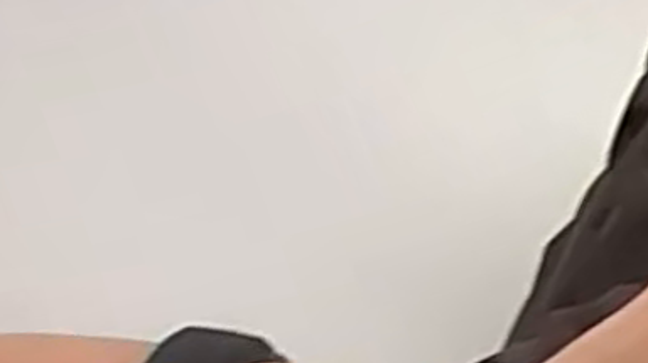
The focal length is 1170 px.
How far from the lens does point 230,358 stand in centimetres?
30.3

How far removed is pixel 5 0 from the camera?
0.817 m

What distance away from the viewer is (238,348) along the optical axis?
1.005 feet

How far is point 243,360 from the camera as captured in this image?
11.96 inches
